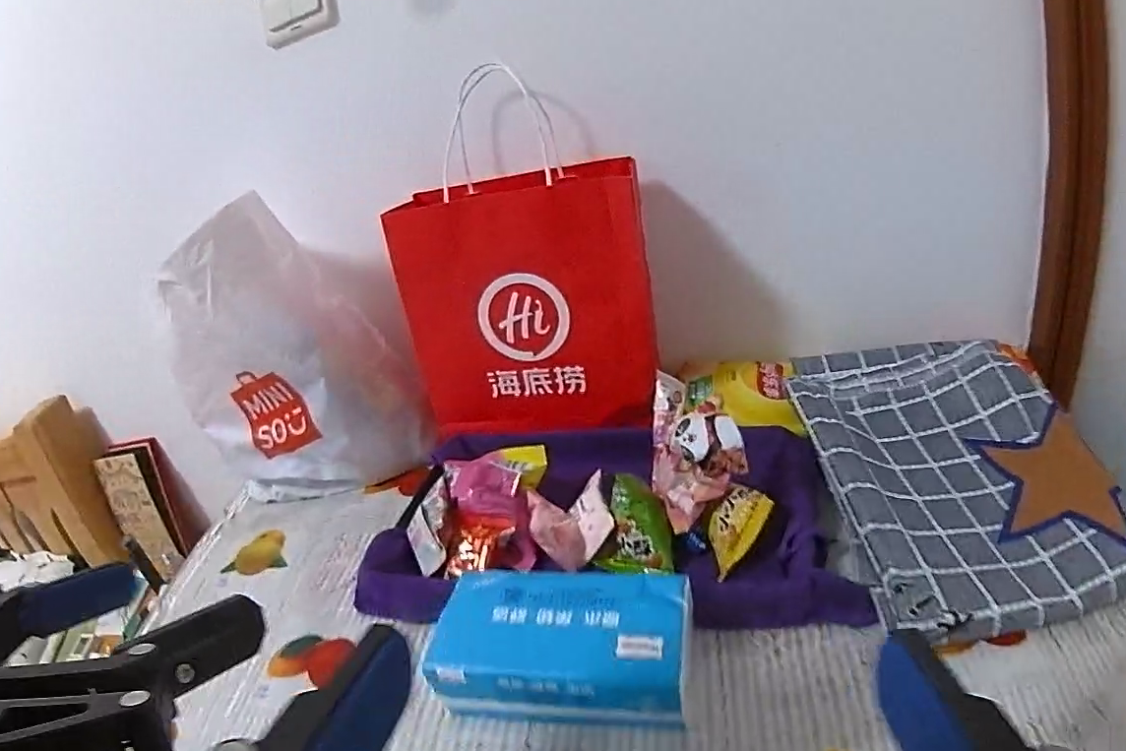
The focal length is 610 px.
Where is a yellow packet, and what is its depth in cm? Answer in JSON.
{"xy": [733, 530], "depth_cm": 43.2}
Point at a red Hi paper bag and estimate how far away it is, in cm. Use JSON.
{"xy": [521, 276], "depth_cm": 49.8}
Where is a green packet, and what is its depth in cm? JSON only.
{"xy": [641, 542], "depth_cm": 44.0}
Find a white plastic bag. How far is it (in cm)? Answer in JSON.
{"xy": [301, 396], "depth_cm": 51.7}
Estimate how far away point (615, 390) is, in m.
0.556
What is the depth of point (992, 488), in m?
0.458
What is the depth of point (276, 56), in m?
0.450
